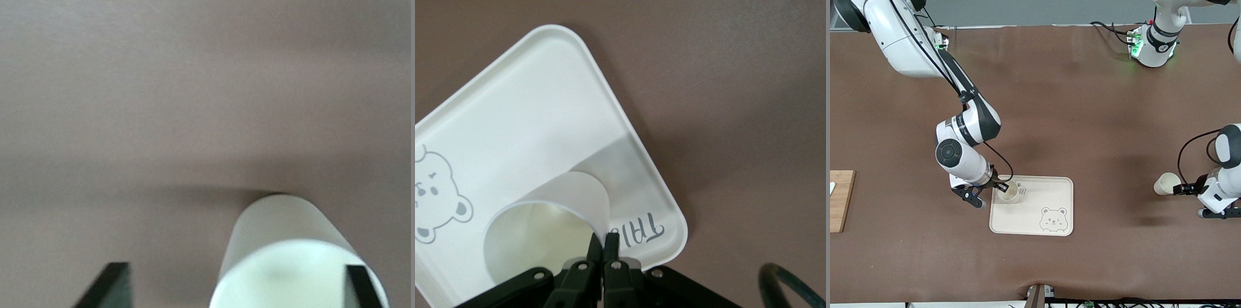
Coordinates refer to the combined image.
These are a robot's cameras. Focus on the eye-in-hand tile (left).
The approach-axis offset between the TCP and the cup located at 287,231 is 0.046 m.
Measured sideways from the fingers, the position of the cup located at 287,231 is 0.020 m to the right.
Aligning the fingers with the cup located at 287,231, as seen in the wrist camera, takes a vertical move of 0.009 m up.
